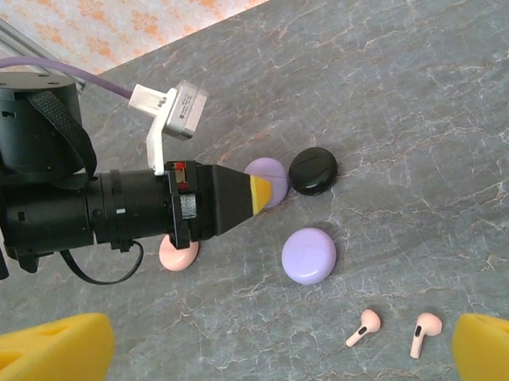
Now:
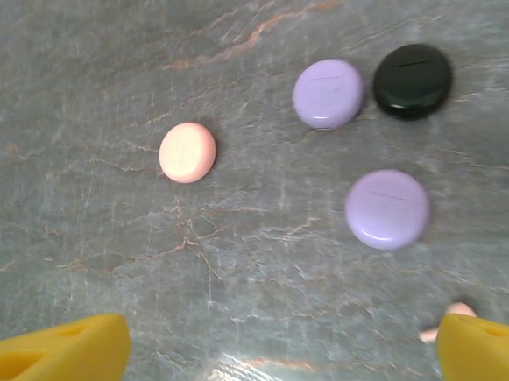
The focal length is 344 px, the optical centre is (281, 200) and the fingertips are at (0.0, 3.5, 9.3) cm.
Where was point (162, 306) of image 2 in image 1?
[166, 372]
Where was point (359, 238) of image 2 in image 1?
[294, 280]
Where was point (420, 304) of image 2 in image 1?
[344, 319]
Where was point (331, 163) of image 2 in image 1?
[274, 234]
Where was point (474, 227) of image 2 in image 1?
[369, 255]
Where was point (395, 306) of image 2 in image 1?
[329, 326]
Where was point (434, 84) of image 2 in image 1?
[324, 168]
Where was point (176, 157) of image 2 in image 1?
[171, 254]
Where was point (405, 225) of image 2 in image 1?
[319, 262]
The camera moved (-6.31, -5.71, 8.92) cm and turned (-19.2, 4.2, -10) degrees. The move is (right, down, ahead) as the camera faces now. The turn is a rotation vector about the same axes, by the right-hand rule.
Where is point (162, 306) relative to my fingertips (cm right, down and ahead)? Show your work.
In image 1: (166, 372)
Lens distortion: small
Without the rotation = (166, 372) rotated by (19.2, -4.2, 10) degrees = (132, 225)
Shift in y = 225 − 306 = -81 px
Pixels from centre = 225 − 200 = 25 px
Depth = (focal length × move down − pixels from centre × move ahead) ÷ shift = (344 × (-5.71) − 25 × 8.92) ÷ (-81) = (-1964.24 − 223) ÷ (-81) = -2187.24 ÷ (-81) = 27.0 cm
Right of the camera = (x − centre x) × depth ÷ focal length = (162 − 281) × 27.0 ÷ 344 = -9.3 cm
Down from the camera = (y − centre y) × depth ÷ focal length = (306 − 200) × 27.0 ÷ 344 = 8.3 cm
Offset = (right, down, depth) − fingertips = (-9.3, 8.3, 27.0) − (0.0, 3.5, 9.3) = (-9.3, 4.8, 17.7) cm
Is that point where the fingertips would close? no
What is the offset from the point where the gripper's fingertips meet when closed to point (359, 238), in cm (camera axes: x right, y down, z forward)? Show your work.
In image 1: (294, 280)
Lens distortion: small
Without the rotation = (294, 280) rotated by (19.2, -4.2, 10) degrees = (265, 163)
Shift in x = 265 − 359 = -94 px
Pixels from centre = 265 − 281 = -16 px
Depth = (focal length × move right − pixels from centre × move ahead) ÷ shift = (344 × (-6.31) − (-16) × 8.92) ÷ (-94) = (-2170.64 − (-142.72)) ÷ (-94) = -2027.92 ÷ (-94) = 21.6 cm
Right of the camera = (x − centre x) × depth ÷ focal length = (359 − 281) × 21.6 ÷ 344 = 4.9 cm
Down from the camera = (y − centre y) × depth ÷ focal length = (238 − 200) × 21.6 ÷ 344 = 2.4 cm
Offset = (right, down, depth) − fingertips = (4.9, 2.4, 21.6) − (0.0, 3.5, 9.3) = (4.9, -1.1, 12.3) cm
Is that point where the fingertips would close? no
